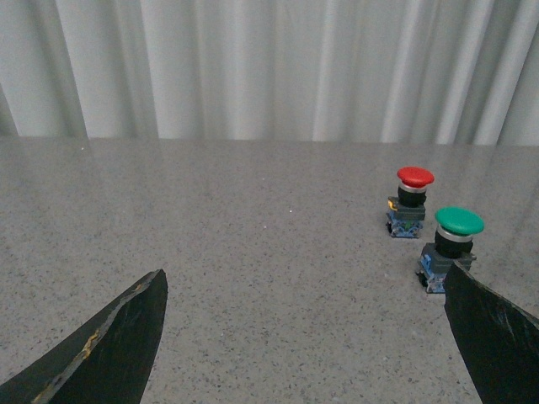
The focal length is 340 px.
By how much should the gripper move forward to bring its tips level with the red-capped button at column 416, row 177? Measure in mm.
Roughly 247 mm ahead of the tips.
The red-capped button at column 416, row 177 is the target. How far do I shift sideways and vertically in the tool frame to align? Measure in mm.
Shift 148 mm right and 81 mm down.
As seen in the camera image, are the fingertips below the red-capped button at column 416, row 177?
Yes.
